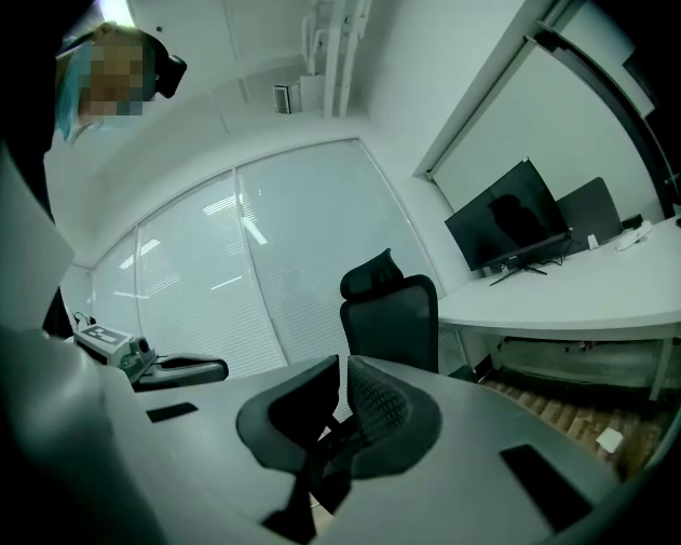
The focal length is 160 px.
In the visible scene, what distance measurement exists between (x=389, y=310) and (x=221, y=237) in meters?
1.19

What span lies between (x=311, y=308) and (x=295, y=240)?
1.526ft

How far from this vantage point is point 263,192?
113.3cm

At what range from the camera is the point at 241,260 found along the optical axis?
99.7 cm

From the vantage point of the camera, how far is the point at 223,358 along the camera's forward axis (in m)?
0.84

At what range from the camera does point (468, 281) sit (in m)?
1.12

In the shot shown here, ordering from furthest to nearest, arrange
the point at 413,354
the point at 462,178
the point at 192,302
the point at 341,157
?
1. the point at 341,157
2. the point at 462,178
3. the point at 192,302
4. the point at 413,354

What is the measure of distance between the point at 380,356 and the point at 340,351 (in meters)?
0.35

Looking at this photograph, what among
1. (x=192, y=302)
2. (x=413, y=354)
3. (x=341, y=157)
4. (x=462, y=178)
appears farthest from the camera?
(x=341, y=157)

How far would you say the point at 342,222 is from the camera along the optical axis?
1.14 metres

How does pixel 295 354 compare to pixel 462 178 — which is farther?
pixel 462 178

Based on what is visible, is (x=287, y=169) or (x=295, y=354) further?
(x=287, y=169)

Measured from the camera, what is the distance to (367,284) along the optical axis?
783mm

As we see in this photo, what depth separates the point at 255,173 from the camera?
1.17 m

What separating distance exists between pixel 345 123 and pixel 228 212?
1.54m

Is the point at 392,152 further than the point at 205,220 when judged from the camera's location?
Yes

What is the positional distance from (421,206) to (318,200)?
2.797 ft

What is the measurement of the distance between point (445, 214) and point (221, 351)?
1997 mm

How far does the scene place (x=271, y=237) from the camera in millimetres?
1057

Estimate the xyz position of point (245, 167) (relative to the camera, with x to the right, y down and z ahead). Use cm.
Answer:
(-83.5, -92.0, 117.5)

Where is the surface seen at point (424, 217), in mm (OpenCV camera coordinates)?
(694, -455, 1225)

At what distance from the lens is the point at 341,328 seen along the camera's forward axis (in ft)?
3.21

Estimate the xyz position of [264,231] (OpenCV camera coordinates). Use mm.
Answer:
(-526, -286, 1063)
